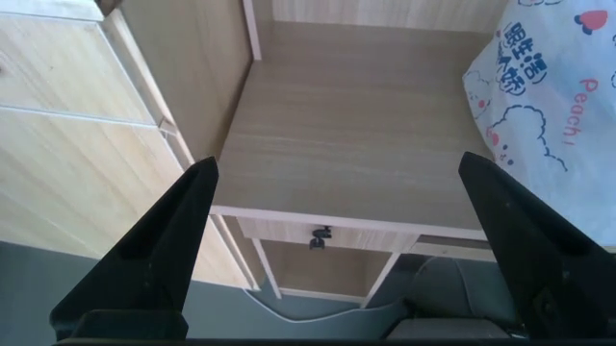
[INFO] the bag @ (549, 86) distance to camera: 364 millimeters
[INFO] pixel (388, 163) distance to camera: 481 millimeters
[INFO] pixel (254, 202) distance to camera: 442 millimeters
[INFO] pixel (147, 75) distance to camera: 332 millimeters
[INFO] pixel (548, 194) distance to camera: 352 millimeters
